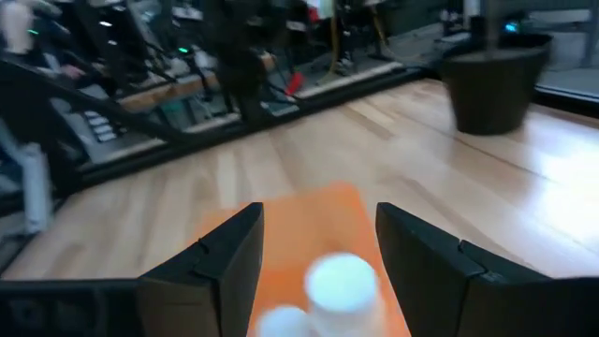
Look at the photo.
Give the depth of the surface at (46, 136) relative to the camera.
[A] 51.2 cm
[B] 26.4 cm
A
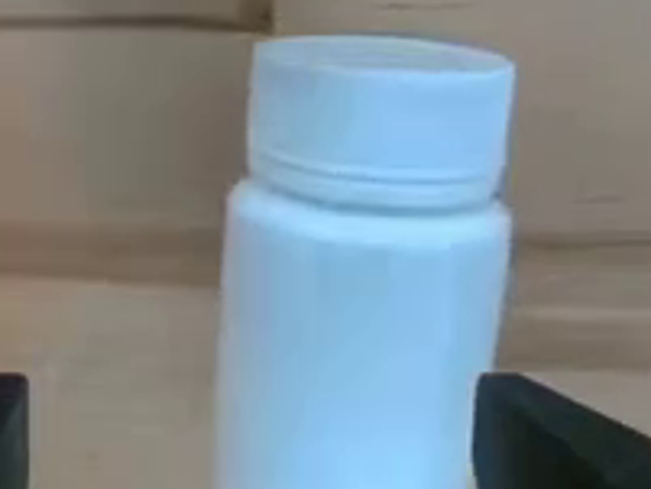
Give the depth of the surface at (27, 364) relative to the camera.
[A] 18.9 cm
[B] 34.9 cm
A
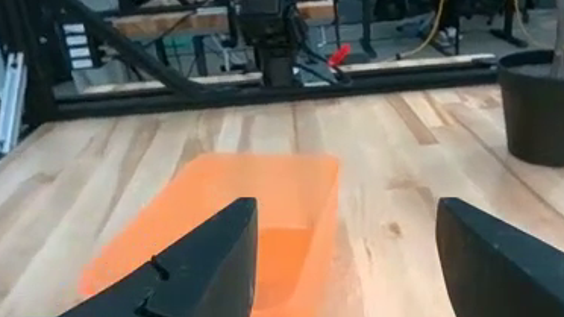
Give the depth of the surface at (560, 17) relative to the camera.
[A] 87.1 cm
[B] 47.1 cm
B
